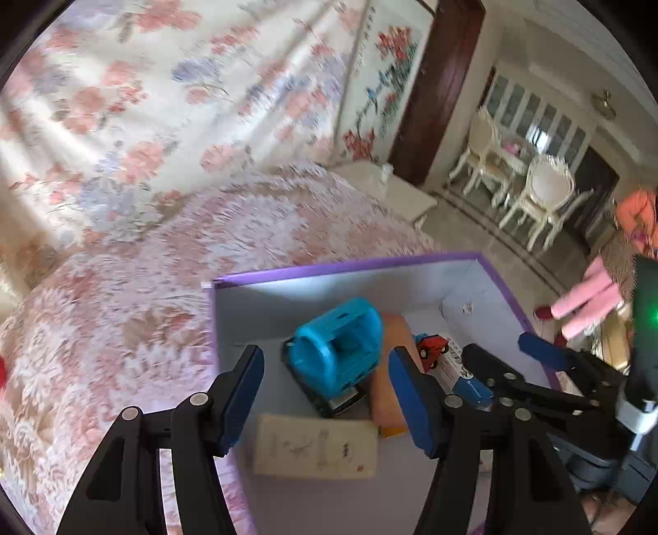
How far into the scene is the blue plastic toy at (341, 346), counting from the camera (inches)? Somewhere near 7.6in.
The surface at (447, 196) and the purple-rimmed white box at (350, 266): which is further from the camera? The surface at (447, 196), I'd say.
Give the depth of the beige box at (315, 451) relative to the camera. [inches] Close to 6.4in.
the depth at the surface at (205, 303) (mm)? The surface at (205, 303) sits about 289mm away.
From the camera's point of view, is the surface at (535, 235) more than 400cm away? no
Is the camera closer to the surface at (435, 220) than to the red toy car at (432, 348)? no
